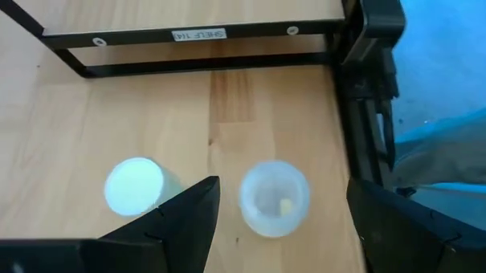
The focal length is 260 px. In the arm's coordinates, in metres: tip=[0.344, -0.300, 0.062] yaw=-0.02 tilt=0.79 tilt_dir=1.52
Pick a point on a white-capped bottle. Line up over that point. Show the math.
White-capped bottle: at (135, 186)
Going straight down, the gripper lands at: (282, 194)
Error right in the image ≈ -0.064 m
Error up in the image ≈ 0.003 m
Image right, in the arm's axes = (cos(yaw), sin(yaw)) = (cos(-0.02), sin(-0.02)) = (1.000, -0.020)
Image up, in the arm's axes = (-sin(yaw), cos(yaw)) = (0.020, 1.000)
Move = error right × image right + error up × image up = -0.064 × (1.000, -0.020) + 0.003 × (0.020, 1.000) = (-0.064, 0.004) m
New position = tip + move = (0.344, -0.300) + (-0.064, 0.004) = (0.280, -0.296) m
Distance to move = √((-0.064)² + 0.004²) = 0.064 m
Lined up before the move (within 0.02 m)? 0.064 ≥ 0.02, so no
